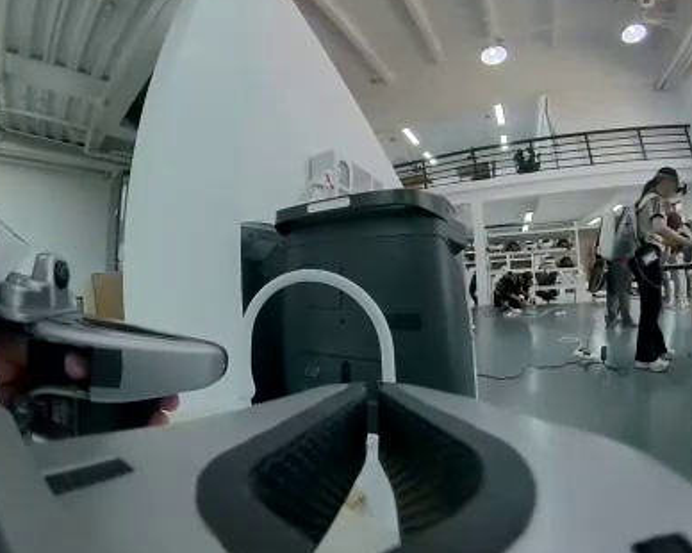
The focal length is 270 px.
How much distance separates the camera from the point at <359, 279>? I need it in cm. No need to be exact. 69 centimeters.
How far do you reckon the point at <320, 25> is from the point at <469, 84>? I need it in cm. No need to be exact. 322 centimeters.
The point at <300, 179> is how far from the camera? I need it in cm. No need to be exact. 218 centimeters.
